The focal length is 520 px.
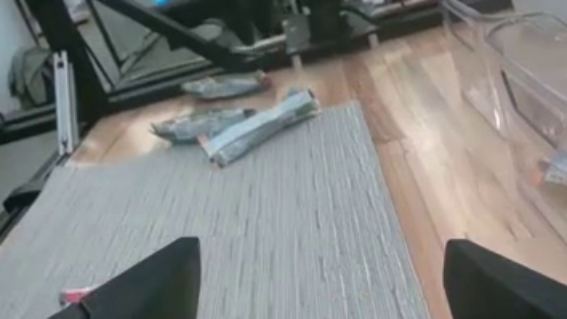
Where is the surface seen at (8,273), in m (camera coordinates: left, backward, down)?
(0.240, -0.447, 0.099)

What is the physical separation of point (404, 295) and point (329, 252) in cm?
6.7

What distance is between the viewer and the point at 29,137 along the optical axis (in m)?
0.800

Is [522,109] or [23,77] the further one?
[23,77]

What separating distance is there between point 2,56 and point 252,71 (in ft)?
11.568

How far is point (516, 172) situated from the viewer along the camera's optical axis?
37.6 centimetres

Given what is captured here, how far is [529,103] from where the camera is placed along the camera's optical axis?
296 mm

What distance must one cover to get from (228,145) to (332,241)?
0.190m

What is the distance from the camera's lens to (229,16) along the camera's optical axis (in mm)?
551

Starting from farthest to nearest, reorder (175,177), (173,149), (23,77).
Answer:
(23,77)
(173,149)
(175,177)

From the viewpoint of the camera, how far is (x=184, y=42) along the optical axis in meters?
0.733

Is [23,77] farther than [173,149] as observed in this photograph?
Yes

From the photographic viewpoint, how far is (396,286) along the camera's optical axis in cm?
31.1

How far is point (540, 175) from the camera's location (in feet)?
1.148

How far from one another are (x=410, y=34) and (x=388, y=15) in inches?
2.13

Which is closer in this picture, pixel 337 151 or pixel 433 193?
pixel 433 193

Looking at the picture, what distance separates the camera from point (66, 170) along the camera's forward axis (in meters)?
0.623

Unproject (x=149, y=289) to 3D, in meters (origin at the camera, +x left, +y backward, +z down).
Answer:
(0.020, -0.078, 0.020)

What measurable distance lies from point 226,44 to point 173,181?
307 millimetres

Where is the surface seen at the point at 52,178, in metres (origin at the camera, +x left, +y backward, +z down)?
(0.276, -0.615, 0.023)

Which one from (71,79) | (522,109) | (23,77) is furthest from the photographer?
(23,77)

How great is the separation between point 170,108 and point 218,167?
0.237m

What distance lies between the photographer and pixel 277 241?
382mm
